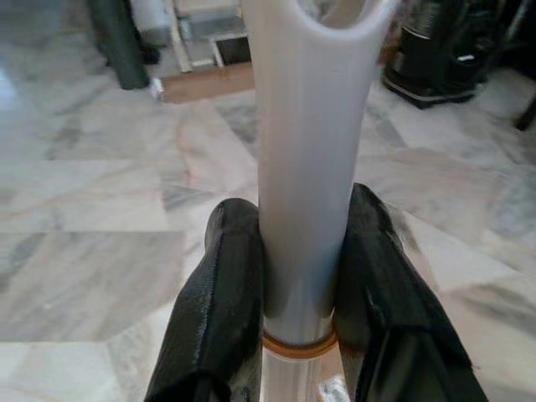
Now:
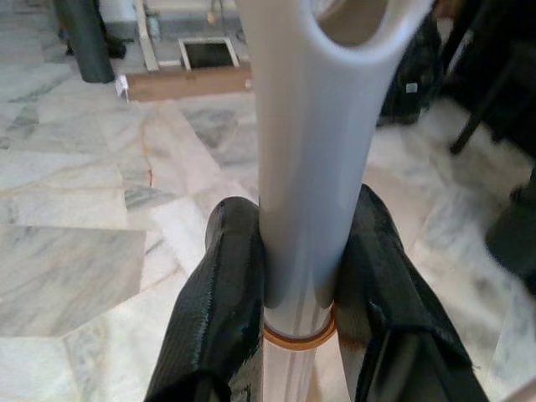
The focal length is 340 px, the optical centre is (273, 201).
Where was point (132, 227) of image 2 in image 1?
[172, 228]
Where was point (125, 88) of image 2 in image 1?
[160, 91]
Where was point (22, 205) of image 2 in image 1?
[67, 212]
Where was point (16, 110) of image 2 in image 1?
[61, 122]
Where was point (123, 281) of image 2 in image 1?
[164, 284]
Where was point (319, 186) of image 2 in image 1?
moved
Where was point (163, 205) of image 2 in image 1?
[202, 204]
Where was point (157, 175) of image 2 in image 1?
[194, 175]
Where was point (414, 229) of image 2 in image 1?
[479, 216]
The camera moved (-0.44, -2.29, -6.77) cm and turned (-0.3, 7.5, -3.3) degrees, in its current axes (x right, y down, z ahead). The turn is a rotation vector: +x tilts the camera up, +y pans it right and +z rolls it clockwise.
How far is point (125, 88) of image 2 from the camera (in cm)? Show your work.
Same point in image 1: (160, 91)
Lens distortion: small
With the camera's turn undone = (160, 91) rotated by (0.3, -7.5, 3.3) degrees = (115, 75)
Shift in y = 75 - 88 = -13 px
Pixels from centre = 75 - 201 = -126 px
Depth = (focal length * move down - pixels from centre * move ahead) / shift = (340 * (-2.29) - (-126) * (-6.77)) / (-13) = (-778.6 - 853.02) / (-13) = -1631.62 / (-13) = 125.5 cm
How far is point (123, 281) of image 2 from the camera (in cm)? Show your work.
Same point in image 1: (164, 284)
Lens distortion: small
With the camera's turn undone = (164, 284) rotated by (0.3, -7.5, 3.3) degrees = (108, 278)
Shift in x = 108 - 123 = -15 px
Pixels from centre = 108 - 273 = -165 px
Depth = (focal length * move right - pixels from centre * move ahead) / shift = (340 * (-0.44) - (-165) * (-6.77)) / (-15) = (-149.6 - 1117.05) / (-15) = -1266.65 / (-15) = 84.4 cm
